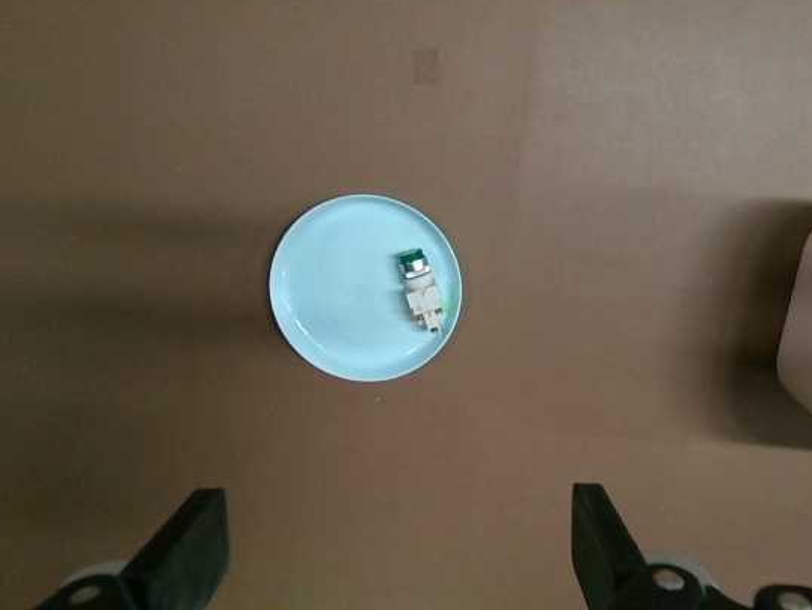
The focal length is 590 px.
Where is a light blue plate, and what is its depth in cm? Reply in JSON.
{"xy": [338, 302], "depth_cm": 57.7}
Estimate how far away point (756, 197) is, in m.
0.558
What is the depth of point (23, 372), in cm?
59.8
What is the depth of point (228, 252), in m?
0.571
